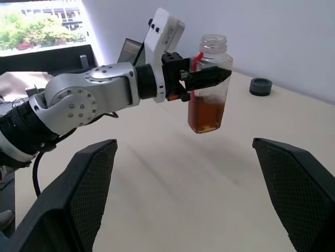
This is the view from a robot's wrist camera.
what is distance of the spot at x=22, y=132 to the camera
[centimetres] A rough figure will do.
24 centimeters or so.
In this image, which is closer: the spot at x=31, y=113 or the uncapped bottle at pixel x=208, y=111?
The nearer one is the spot at x=31, y=113.
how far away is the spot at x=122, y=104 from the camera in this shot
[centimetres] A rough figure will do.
I'd estimate 27 centimeters.
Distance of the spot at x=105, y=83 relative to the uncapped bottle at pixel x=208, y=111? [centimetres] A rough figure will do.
My estimate is 17 centimeters.
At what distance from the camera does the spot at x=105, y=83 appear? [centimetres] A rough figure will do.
I'd say 24 centimeters.
